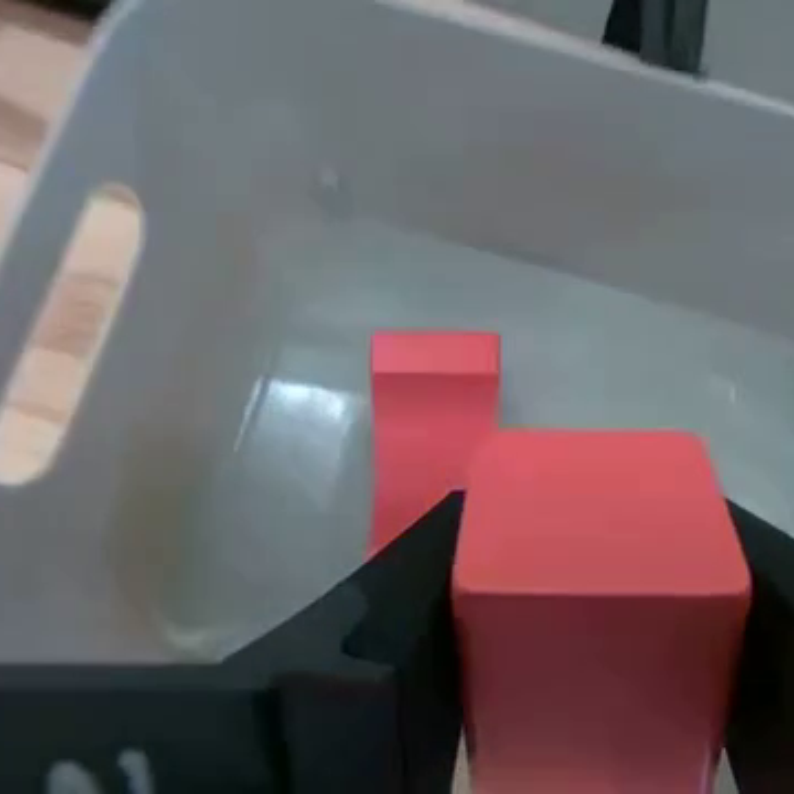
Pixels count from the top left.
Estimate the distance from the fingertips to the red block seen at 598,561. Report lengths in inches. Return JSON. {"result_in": 1.3}
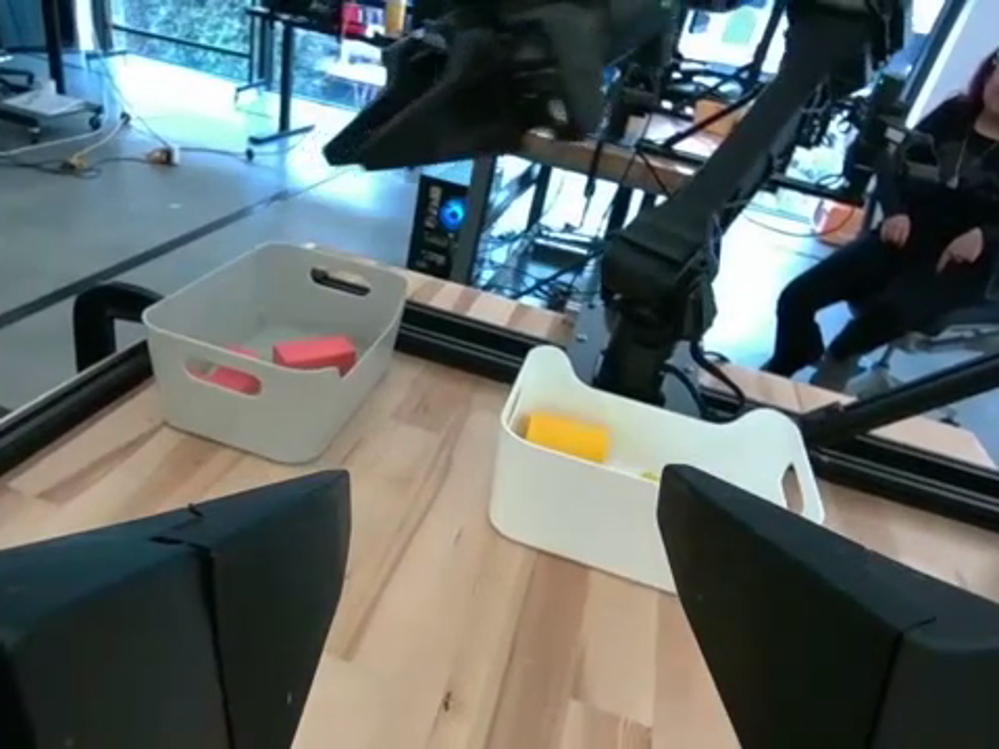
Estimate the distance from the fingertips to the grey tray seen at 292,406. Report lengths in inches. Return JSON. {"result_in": 14.1}
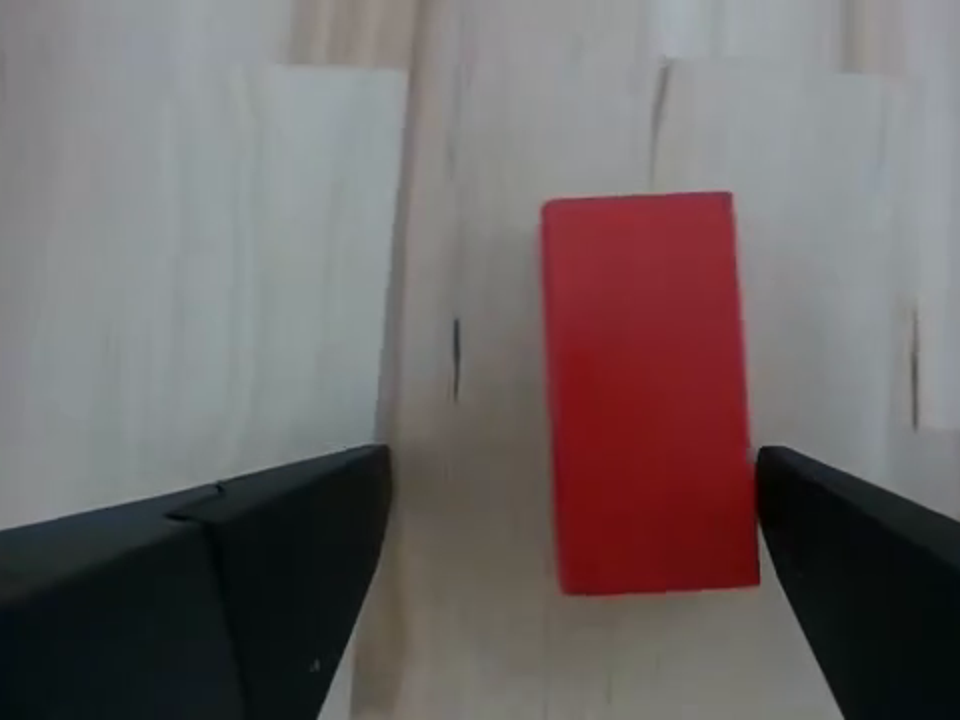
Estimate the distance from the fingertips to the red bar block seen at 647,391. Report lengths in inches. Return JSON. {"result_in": 1.0}
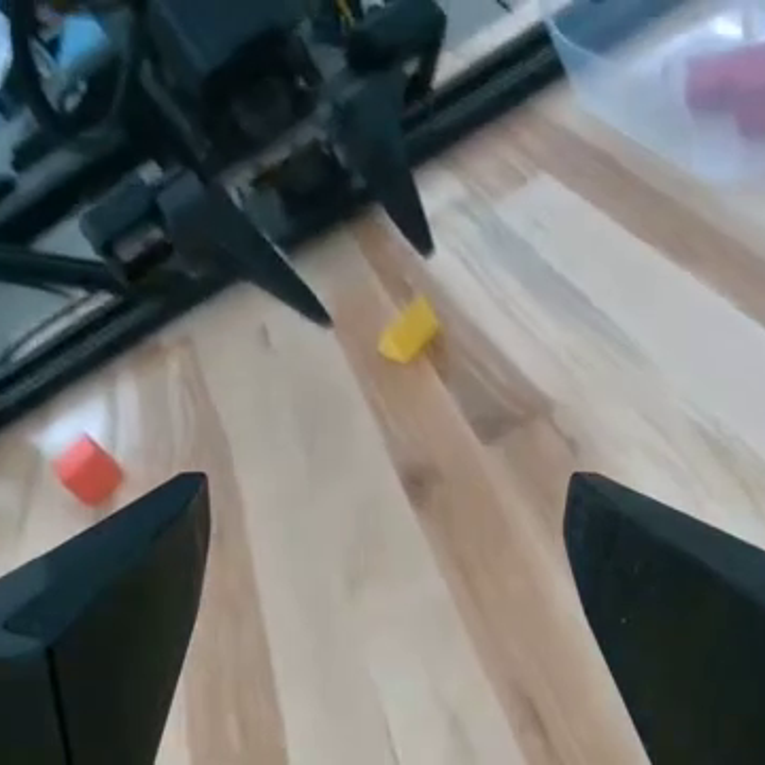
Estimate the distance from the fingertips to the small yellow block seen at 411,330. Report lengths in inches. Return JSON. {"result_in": 11.5}
